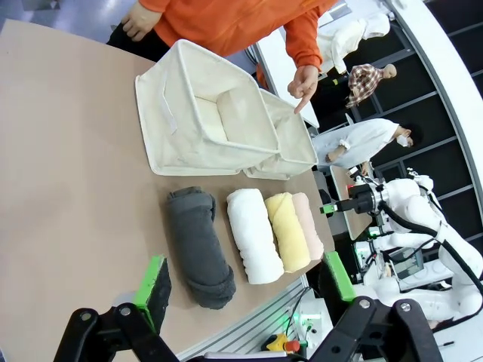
What's the distance from my viewpoint to the white terry towel at (247, 210)? Roughly is fine. 23 inches
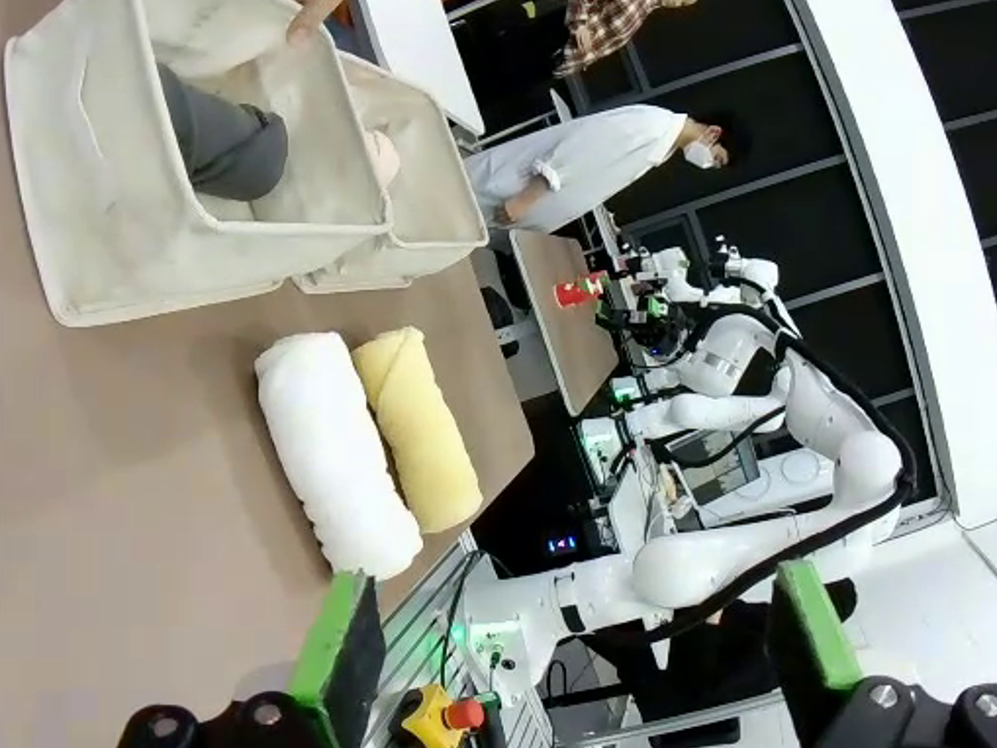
What's the distance from my viewpoint to the white terry towel at (314, 400)? Roughly is fine. 21 inches
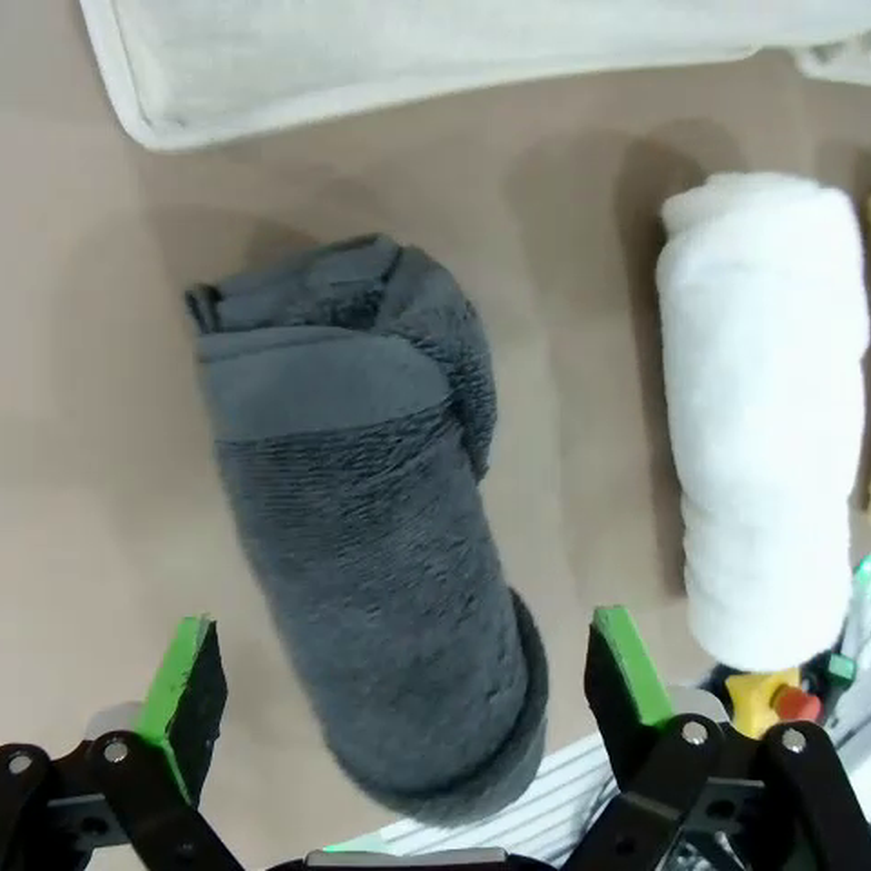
What's the distance from my viewpoint to the white terry towel at (761, 264)? Roughly is fine. 8 inches
